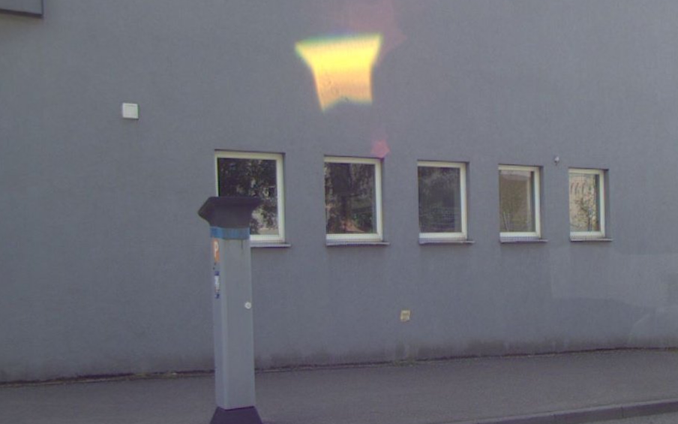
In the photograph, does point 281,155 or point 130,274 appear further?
point 281,155

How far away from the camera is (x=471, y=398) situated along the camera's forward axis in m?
7.52

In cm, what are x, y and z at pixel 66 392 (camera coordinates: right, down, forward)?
(-277, 178, 763)

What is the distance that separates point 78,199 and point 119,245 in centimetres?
71

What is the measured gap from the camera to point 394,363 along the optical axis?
983cm

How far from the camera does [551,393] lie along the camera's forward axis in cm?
790

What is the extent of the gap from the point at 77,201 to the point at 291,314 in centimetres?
313

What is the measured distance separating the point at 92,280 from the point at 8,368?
134 cm

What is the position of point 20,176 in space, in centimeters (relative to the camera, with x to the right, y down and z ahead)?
(-369, -38, 892)

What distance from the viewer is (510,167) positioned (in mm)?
13926

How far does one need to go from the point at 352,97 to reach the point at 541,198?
155 inches

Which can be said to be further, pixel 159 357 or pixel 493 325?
pixel 493 325

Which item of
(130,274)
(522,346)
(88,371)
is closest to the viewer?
(88,371)

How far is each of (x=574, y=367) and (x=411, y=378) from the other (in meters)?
2.68

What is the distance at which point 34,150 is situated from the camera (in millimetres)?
9004

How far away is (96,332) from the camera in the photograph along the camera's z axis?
9.19 metres

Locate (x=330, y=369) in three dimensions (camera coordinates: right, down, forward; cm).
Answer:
(-10, 192, 928)

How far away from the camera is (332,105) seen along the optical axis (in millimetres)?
10808

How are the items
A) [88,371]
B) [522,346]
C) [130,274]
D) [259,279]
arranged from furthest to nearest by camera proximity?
[522,346] > [259,279] > [130,274] > [88,371]

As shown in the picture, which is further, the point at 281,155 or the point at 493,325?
the point at 493,325

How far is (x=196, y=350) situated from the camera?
9.71m

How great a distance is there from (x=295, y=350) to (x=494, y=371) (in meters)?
2.79

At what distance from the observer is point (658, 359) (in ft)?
35.1
